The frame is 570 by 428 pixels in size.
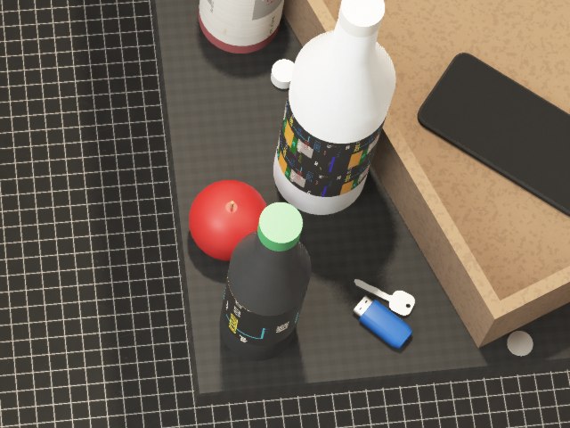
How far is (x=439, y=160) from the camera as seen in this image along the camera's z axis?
171.1 centimetres

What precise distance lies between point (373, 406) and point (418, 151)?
0.790 m

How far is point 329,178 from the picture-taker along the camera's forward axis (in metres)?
1.614

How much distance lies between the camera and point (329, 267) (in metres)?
1.673

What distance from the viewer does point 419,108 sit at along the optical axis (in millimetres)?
1726

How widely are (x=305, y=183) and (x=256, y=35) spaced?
0.147 meters

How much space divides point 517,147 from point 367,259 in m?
0.158

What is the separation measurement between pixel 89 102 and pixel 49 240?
0.608ft

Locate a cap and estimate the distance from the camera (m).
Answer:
(282, 73), 1.715 m

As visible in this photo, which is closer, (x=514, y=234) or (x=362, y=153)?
(x=362, y=153)

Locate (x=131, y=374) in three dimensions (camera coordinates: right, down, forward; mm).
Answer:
(-180, 188, 2441)

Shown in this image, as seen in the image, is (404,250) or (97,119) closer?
(404,250)

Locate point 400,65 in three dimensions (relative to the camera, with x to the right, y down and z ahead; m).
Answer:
(0.096, -0.124, 1.738)

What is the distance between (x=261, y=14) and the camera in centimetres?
167.1

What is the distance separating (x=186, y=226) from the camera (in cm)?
167.5

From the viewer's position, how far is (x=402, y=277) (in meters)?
1.675

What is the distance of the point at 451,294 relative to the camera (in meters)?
1.661

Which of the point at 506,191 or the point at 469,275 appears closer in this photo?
the point at 469,275
